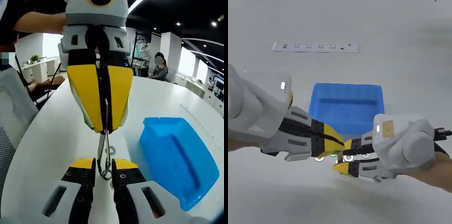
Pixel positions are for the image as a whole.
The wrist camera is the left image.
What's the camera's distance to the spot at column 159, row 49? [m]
3.623 m
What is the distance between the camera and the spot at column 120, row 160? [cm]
9.7 cm
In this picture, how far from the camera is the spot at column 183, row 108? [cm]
36.2 cm
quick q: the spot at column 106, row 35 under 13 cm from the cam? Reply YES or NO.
YES
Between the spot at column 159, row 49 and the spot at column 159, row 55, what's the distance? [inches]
117.1 in
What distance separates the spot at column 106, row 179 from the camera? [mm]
117 mm
